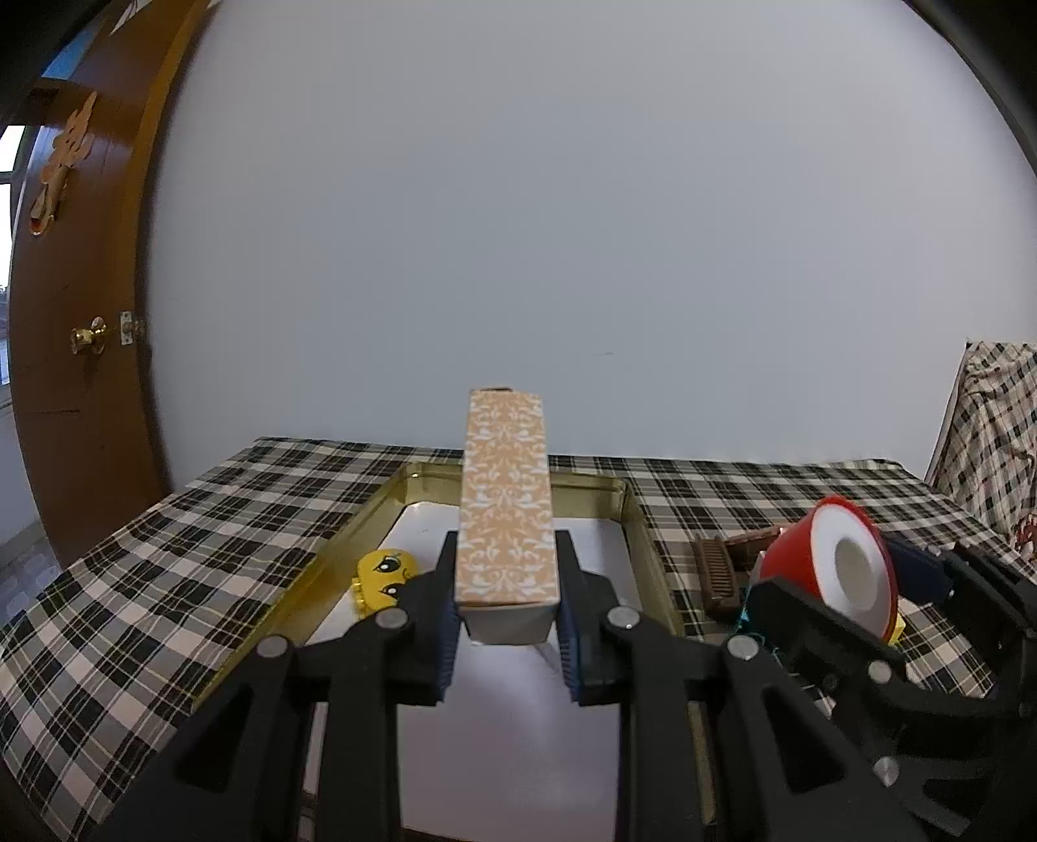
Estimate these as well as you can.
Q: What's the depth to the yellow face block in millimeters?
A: Depth: 209 mm.
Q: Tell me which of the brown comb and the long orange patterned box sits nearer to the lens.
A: The long orange patterned box, it seems.
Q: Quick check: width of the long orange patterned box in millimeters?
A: It's about 24 mm across.
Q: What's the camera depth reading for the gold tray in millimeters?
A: About 261 mm from the camera.
